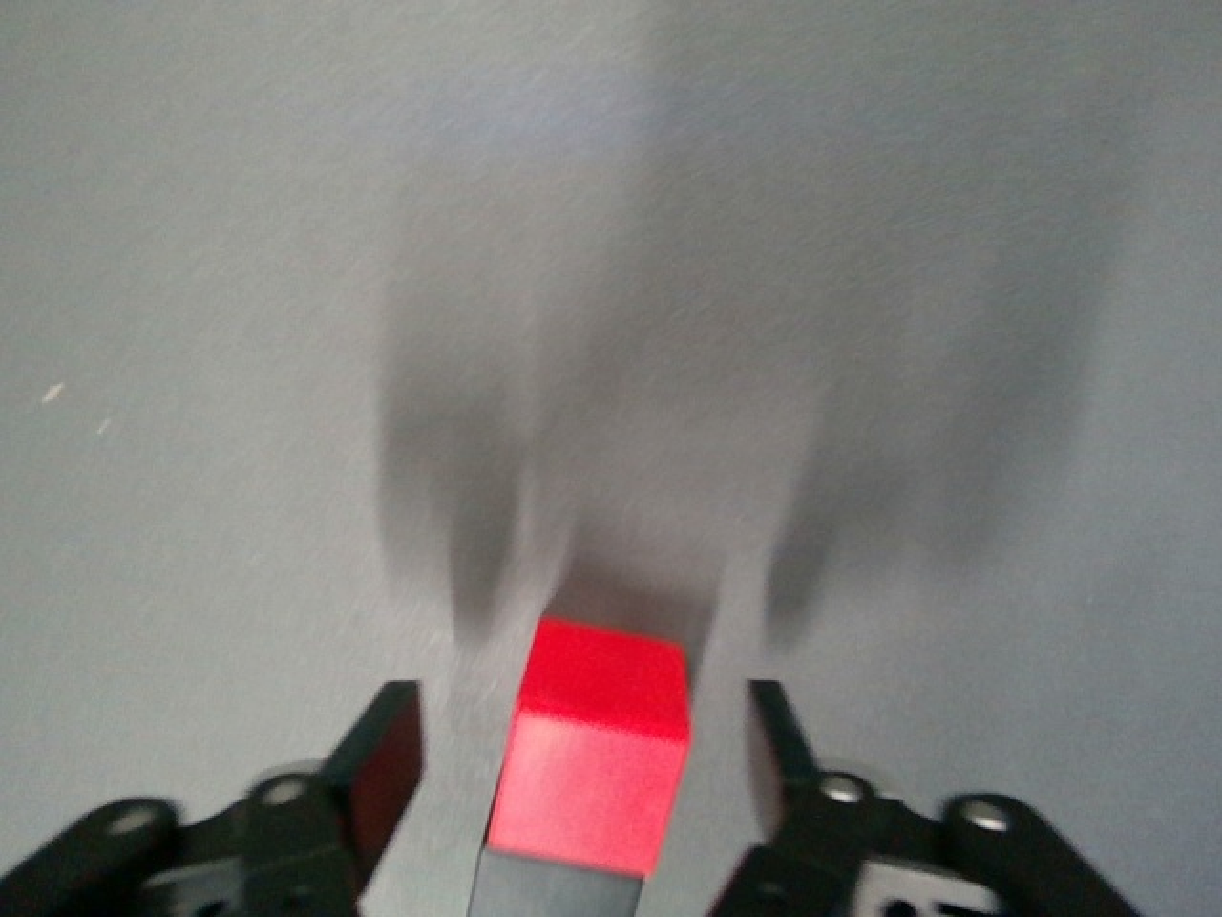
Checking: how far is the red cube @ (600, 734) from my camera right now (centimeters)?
13.3 centimeters or so.
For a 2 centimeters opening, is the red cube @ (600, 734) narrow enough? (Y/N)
N
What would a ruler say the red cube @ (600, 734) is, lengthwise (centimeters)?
I'd guess 5.0 centimeters.
